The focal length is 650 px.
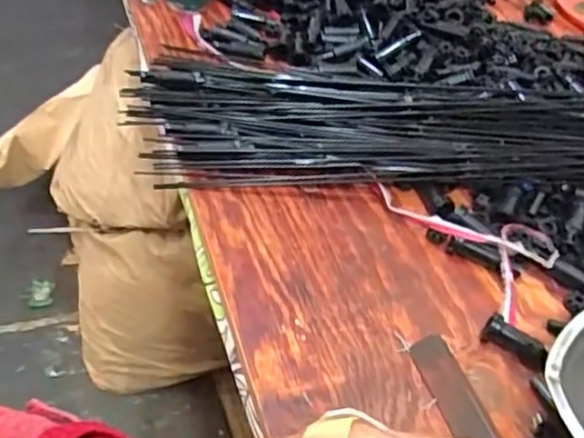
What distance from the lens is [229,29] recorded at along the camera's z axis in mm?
813

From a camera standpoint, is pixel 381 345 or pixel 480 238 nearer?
pixel 381 345

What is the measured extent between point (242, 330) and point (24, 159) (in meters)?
1.092

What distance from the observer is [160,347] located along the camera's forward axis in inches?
47.57

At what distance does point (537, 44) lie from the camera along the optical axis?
0.901 m

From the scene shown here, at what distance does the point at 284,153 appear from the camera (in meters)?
0.660

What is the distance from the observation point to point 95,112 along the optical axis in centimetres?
112.1

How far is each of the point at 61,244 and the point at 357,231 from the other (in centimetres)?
105.5

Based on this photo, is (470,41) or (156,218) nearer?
(470,41)

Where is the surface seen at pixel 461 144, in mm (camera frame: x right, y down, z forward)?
(175, -79, 693)

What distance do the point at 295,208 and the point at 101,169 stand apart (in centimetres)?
56.2

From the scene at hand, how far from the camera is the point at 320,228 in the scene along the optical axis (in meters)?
0.631

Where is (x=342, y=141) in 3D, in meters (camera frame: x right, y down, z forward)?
(0.051, -0.083, 0.678)

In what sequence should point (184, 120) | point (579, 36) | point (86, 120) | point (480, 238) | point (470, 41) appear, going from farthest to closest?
point (86, 120), point (579, 36), point (470, 41), point (184, 120), point (480, 238)

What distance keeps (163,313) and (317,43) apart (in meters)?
0.575

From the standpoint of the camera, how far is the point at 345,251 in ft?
2.023

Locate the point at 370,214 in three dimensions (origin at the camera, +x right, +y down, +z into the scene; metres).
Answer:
(0.076, -0.006, 0.661)

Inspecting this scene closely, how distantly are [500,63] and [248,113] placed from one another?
342mm

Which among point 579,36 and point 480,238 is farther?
point 579,36

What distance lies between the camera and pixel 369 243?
0.633 meters

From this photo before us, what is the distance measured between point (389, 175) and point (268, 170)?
4.90 inches

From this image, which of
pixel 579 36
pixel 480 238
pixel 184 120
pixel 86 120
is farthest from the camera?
pixel 86 120

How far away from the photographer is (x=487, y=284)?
612mm
